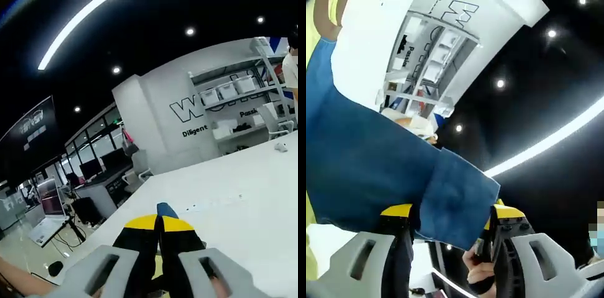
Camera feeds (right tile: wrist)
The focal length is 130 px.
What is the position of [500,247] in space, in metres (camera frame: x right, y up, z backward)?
(0.029, -0.062, -0.063)

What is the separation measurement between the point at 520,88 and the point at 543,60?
798mm

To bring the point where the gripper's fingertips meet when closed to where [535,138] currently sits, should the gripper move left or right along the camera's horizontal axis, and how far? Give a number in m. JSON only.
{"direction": "right", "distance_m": 1.362}

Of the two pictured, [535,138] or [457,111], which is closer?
[535,138]

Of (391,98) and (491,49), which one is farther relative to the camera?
(391,98)

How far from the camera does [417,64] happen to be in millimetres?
2251

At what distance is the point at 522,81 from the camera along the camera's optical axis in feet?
6.695

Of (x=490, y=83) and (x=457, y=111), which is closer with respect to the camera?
(x=490, y=83)

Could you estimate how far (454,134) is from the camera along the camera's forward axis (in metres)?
3.968

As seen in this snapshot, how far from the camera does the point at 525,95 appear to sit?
2030mm

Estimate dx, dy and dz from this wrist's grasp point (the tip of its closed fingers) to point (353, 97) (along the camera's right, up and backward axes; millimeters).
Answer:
(-246, 179, -109)

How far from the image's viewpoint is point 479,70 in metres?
2.605

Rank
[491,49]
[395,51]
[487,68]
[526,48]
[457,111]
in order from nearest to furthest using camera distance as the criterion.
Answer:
[395,51], [526,48], [491,49], [487,68], [457,111]

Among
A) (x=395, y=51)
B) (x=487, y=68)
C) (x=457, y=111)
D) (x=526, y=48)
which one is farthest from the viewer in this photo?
(x=457, y=111)

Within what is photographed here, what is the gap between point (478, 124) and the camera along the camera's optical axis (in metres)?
3.100

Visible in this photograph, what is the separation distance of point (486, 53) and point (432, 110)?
70.04 inches

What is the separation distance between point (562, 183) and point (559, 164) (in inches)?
12.70

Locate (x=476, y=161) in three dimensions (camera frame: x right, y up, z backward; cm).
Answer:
(51.9, -30.8, -315.9)

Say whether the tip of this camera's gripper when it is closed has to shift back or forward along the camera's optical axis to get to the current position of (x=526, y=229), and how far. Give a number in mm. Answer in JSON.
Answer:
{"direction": "back", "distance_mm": 54}

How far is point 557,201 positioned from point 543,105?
1627 millimetres

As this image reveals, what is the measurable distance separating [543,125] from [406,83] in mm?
2902

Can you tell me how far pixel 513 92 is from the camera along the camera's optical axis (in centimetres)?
225.0

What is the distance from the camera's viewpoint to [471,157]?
3.312 meters

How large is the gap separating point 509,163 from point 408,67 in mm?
2675

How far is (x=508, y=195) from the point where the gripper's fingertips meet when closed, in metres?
2.718

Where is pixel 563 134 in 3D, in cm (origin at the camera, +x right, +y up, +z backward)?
(123.4, 16.5, -111.5)

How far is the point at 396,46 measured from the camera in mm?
1311
